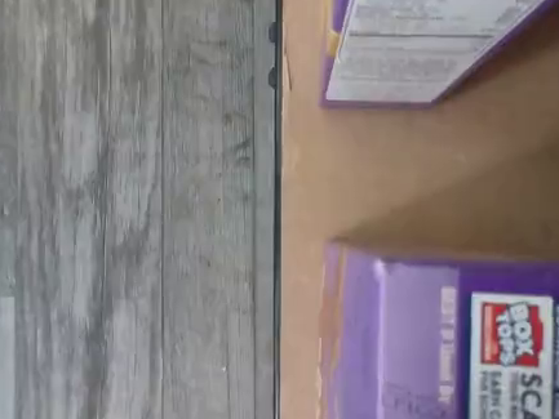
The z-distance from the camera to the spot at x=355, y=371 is 15.4 centimeters.
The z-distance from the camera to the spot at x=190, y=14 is 40.1 centimeters.
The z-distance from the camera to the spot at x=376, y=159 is 32.8 centimeters.
